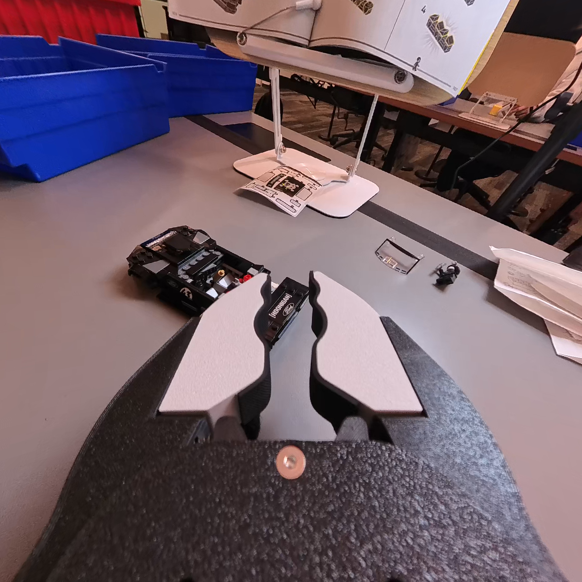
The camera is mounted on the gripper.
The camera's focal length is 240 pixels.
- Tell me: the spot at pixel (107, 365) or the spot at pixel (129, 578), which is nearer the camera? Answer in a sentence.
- Comparing the spot at pixel (107, 365) with the spot at pixel (129, 578), the nearer to the camera is the spot at pixel (129, 578).
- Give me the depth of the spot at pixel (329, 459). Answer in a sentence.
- The spot at pixel (329, 459) is at a depth of 0.050 meters.
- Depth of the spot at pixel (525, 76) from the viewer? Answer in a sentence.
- The camera sees the spot at pixel (525, 76) at a depth of 1.095 meters.
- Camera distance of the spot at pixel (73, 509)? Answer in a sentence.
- Measured from the camera, the spot at pixel (73, 509) is 0.046 meters away.
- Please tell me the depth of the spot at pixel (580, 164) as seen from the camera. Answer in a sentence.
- Judging by eye, the spot at pixel (580, 164) is 0.998 meters from the camera.
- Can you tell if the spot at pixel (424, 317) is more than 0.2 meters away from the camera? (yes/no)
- yes
